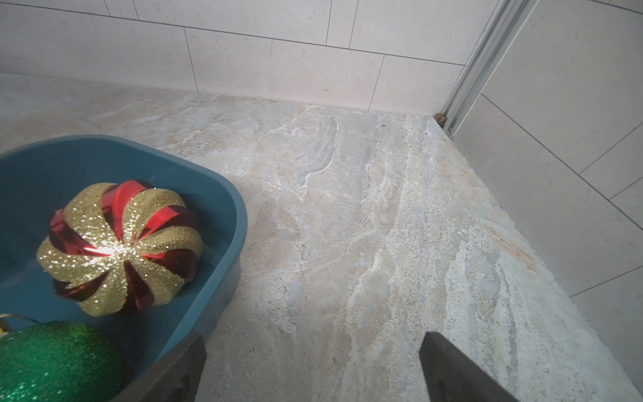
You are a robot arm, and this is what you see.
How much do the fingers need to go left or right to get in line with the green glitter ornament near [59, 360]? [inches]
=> 4.4 inches left
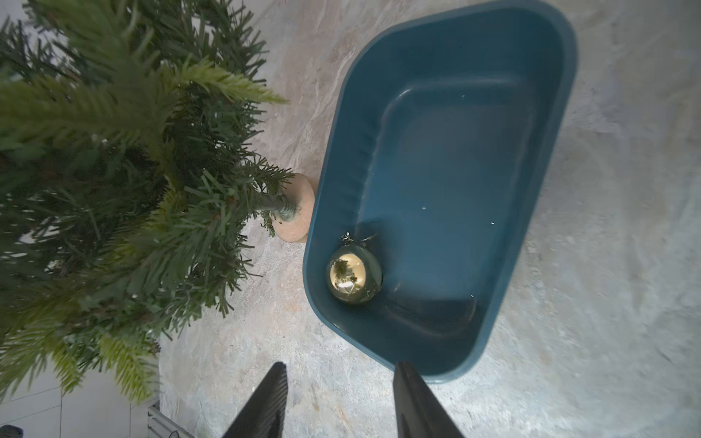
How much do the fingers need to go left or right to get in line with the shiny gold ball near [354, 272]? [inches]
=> 0.5 inches right
